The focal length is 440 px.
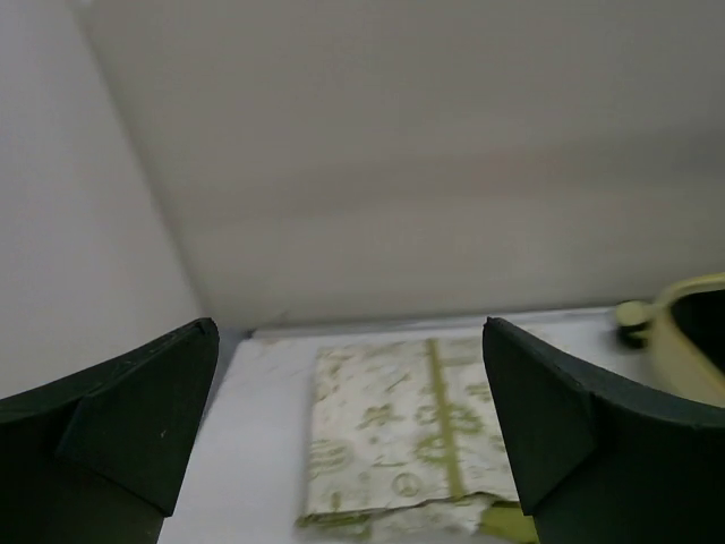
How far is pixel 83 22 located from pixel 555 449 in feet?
2.300

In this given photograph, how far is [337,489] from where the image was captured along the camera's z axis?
1.590 feet

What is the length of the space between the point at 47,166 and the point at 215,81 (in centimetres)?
22.7

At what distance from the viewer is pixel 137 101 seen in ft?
1.974

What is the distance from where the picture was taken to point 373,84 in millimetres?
570

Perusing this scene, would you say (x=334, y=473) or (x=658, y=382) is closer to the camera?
(x=334, y=473)

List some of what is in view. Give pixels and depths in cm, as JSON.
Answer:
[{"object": "patterned cloth", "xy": [385, 442], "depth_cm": 52.6}]

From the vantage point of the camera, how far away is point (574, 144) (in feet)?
1.961

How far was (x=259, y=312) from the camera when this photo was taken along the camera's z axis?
2.688 ft

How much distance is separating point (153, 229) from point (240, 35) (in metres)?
0.313

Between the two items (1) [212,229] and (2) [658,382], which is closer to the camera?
(2) [658,382]

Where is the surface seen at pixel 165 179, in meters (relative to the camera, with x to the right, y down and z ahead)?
(-0.303, -0.150, 0.669)

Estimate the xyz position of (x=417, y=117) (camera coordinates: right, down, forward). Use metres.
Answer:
(0.069, -0.215, 0.591)

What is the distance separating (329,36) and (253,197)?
255 mm

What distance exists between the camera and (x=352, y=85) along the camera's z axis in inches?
22.55

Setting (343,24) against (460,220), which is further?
(460,220)

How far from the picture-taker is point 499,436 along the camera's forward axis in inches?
20.48

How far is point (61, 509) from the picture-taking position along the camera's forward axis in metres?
0.075
